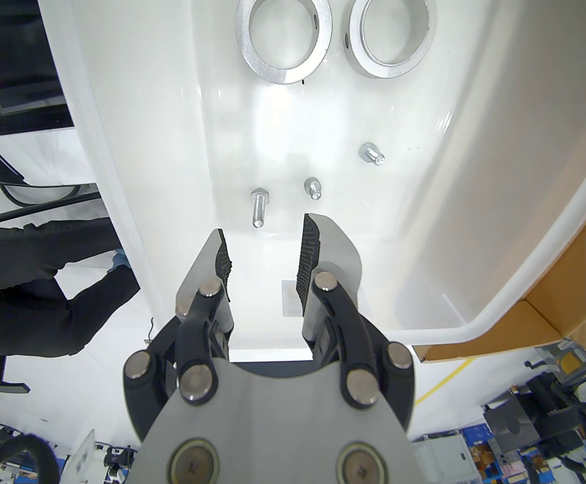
Please tell me whether the surface at 90,335 or the surface at 252,247 is farther from the camera.
=> The surface at 90,335 is deeper.
Please tell me whether the hex bolt at pixel 257,209 or the surface at 313,110 is farther from the camera.
=> The hex bolt at pixel 257,209 is deeper.
Please tell me whether the surface at 102,131 or the surface at 383,79 is farther from the camera.
=> The surface at 383,79 is deeper.
Please tell me whether the surface at 335,13 or the surface at 145,187 is farther from the camera.
=> The surface at 145,187 is deeper.
Please determine how far apart the surface at 383,79 and the hex bolt at pixel 257,209 are.
=> Estimated: 122 mm.
